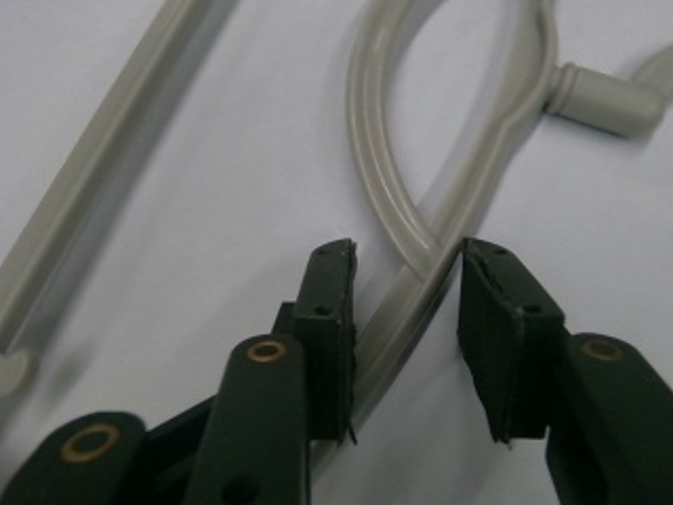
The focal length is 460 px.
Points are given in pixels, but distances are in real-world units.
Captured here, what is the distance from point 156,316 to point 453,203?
67mm

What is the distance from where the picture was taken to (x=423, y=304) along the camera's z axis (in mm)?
93

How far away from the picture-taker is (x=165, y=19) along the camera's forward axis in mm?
118

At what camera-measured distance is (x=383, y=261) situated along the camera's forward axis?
0.321 feet

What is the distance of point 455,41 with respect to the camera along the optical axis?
0.12 metres

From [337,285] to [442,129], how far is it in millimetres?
48

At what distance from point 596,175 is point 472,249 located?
0.06 meters

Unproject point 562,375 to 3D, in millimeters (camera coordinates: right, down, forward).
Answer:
(34, 19, 67)

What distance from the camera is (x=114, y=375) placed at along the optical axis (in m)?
0.10

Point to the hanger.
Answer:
(383, 186)

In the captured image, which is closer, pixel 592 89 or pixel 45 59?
pixel 592 89

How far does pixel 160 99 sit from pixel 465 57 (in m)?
0.08

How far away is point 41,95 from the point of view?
135 millimetres

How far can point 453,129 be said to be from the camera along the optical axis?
0.345 feet

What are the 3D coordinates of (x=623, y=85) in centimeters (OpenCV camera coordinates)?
(6.9, -4.0, 10.5)

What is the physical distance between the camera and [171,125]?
0.11 metres

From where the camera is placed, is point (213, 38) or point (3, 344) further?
point (213, 38)

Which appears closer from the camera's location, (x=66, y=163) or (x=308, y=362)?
(x=308, y=362)
